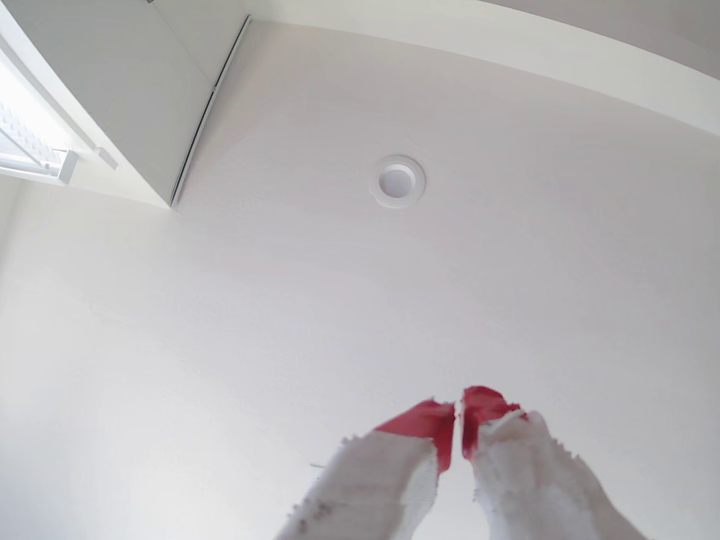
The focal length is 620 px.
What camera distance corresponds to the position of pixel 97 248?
1.188ft

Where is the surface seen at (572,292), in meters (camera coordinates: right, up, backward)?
(0.116, -0.012, -0.324)

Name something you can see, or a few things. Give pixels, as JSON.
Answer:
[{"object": "smooth white ceiling", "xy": [423, 285]}]

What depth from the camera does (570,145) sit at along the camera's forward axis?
0.342m

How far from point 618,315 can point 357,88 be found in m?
0.204

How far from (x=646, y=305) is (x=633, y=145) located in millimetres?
99

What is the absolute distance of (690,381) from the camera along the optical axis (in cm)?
30.5

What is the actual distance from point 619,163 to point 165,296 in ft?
0.920

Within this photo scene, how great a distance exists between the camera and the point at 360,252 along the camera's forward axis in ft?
1.120

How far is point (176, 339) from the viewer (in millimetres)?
343

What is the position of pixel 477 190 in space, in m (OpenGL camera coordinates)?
(0.066, 0.045, -0.342)

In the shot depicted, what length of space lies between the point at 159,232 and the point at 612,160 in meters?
0.276

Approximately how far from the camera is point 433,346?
326 mm

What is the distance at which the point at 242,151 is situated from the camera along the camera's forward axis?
0.362m

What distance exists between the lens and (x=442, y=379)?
320 millimetres
